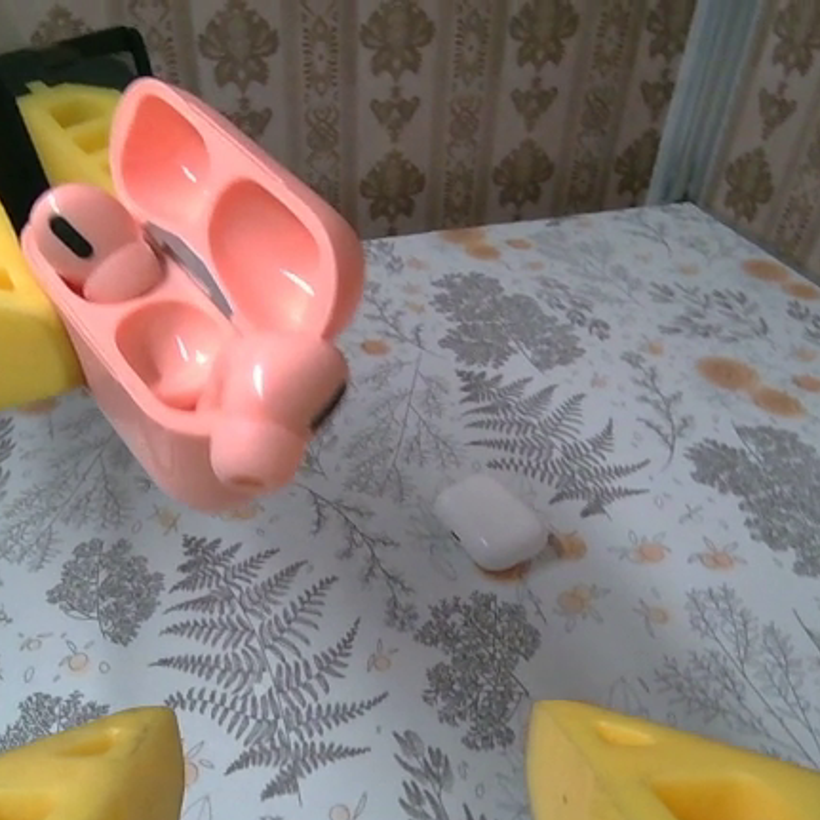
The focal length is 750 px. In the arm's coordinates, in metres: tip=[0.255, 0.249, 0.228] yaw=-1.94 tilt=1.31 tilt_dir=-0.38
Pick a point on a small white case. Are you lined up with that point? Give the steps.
Small white case: pixel (493, 520)
Spot straight below the gripper: below the image
Offset right in the image ≈ 0.082 m
Offset up in the image ≈ 0.230 m
Image right, in the arm's axes = (cos(yaw), sin(yaw)) = (cos(-1.94), sin(-1.94)) = (-0.361, -0.933)
Image up, in the arm's axes = (-sin(yaw), cos(yaw)) = (0.933, -0.361)
Move = offset right × image right + offset up × image up = 0.082 × (-0.361, -0.933) + 0.230 × (0.933, -0.361) = (0.185, -0.160) m
New position = tip + move = (0.255, 0.249) + (0.185, -0.160) = (0.440, 0.089) m
Distance to move = √(0.185² + (-0.160)²) = 0.245 m
Lined up (within 0.02 m)? 0.245 ≥ 0.02, so no
